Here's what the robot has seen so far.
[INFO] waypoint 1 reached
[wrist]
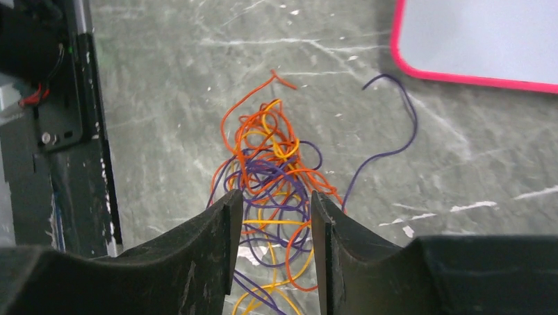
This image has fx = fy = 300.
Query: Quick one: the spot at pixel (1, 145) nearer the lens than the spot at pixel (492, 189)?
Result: No
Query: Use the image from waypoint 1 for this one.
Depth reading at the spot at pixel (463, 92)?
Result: I'd estimate 8.7 inches.
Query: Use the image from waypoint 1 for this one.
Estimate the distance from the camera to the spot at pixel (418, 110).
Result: I'd estimate 9.0 inches.
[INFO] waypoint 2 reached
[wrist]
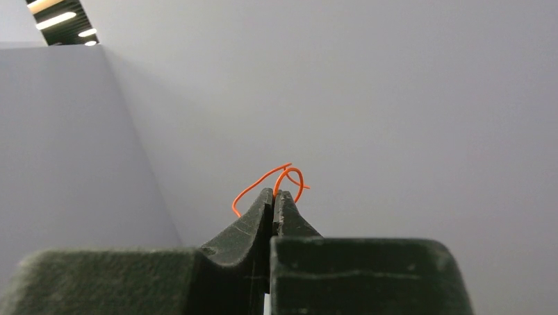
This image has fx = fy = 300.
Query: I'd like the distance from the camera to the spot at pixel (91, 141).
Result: Roughly 33.5 inches.
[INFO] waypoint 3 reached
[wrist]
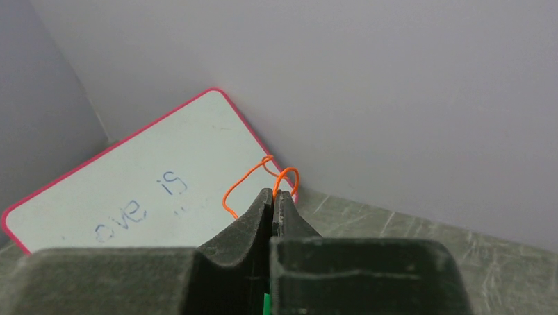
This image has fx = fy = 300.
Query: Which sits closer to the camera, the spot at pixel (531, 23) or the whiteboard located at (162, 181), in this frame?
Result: It's the spot at pixel (531, 23).
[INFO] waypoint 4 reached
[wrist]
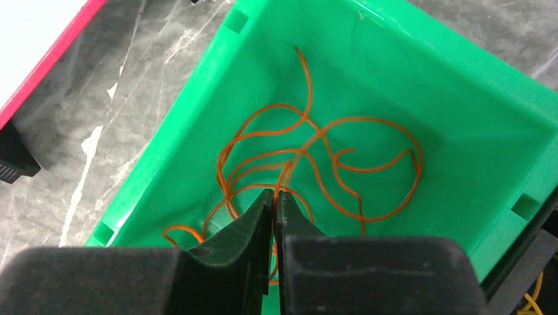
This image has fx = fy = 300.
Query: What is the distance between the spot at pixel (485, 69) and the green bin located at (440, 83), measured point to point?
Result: approx 0.7 inches
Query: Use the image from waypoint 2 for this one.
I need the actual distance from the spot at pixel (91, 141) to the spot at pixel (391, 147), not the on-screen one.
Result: My estimate is 31.4 inches.
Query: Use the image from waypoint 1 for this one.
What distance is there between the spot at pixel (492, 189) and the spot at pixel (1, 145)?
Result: Around 18.7 inches.
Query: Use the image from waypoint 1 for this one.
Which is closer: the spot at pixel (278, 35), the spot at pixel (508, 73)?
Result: The spot at pixel (508, 73) is the nearer one.
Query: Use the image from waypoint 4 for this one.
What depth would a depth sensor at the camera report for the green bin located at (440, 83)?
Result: Approximately 4.3 inches.
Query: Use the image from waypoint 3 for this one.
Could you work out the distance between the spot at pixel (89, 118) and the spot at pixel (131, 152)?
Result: roughly 15.1 inches
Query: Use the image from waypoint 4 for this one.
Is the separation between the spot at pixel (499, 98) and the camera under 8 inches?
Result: Yes
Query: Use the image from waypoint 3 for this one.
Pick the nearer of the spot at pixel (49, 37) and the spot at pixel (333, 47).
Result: The spot at pixel (333, 47), it seems.
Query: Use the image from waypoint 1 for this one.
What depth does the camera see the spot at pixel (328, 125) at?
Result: 9.7 inches from the camera.
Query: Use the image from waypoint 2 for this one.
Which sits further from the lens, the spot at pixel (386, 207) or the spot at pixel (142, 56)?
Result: The spot at pixel (142, 56) is further away.
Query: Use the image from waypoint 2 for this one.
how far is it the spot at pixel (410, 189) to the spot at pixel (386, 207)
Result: About 3.0 inches.
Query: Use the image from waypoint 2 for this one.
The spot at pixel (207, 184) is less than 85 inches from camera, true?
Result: Yes
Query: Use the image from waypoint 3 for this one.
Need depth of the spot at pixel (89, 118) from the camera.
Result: Its depth is about 32.3 inches.
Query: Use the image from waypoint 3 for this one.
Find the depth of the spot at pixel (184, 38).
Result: Maybe 22.2 inches.
